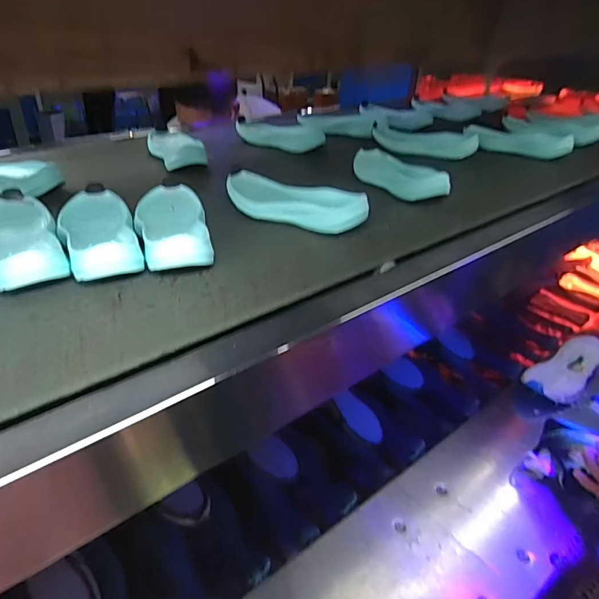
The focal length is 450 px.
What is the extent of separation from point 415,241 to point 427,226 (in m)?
0.060

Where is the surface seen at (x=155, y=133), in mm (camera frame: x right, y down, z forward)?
(-292, -332, 896)

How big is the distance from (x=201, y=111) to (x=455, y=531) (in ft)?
3.903

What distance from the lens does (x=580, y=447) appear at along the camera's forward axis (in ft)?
2.413

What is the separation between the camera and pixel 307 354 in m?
0.898

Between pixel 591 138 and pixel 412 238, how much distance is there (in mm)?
759

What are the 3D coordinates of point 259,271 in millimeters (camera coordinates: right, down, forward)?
(-45, -30, 492)

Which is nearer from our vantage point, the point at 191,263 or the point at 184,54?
the point at 184,54

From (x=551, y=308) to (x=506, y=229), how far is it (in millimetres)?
987

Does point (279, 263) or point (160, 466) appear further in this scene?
point (160, 466)

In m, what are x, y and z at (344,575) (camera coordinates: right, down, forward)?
(0.064, 0.393, 0.635)

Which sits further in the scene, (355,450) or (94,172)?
(355,450)

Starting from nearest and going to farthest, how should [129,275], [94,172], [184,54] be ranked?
[184,54]
[129,275]
[94,172]

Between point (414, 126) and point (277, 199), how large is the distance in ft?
2.167

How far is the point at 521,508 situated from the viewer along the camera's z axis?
2.524 ft

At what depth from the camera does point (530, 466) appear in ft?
2.649

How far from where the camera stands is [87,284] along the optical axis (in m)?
0.448

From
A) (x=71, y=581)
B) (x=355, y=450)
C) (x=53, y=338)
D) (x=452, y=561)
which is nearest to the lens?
(x=53, y=338)

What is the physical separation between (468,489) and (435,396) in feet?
0.935

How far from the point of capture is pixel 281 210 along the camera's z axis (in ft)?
1.986

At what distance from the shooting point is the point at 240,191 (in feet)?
2.065

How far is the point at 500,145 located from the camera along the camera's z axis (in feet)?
3.337

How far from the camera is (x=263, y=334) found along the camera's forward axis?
0.388 m
